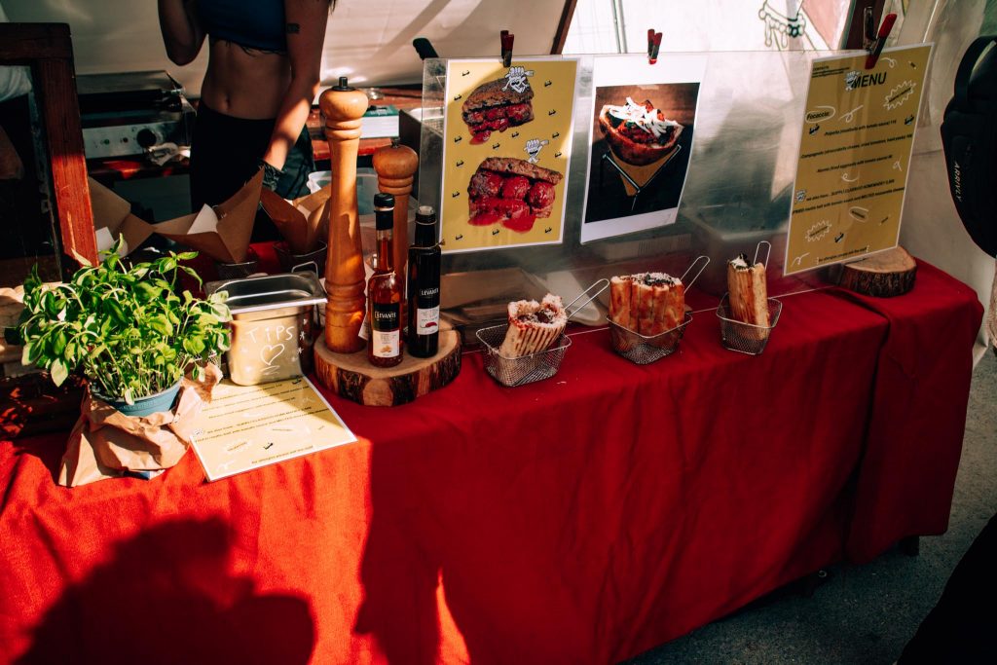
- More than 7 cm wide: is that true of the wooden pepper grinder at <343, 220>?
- nope
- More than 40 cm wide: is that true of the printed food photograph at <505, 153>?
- nope
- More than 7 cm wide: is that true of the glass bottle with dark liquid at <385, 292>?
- nope
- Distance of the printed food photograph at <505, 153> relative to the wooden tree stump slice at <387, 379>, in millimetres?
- 395 mm
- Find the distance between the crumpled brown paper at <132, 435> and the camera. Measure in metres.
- 1.40 m
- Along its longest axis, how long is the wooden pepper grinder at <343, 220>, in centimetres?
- 40 cm
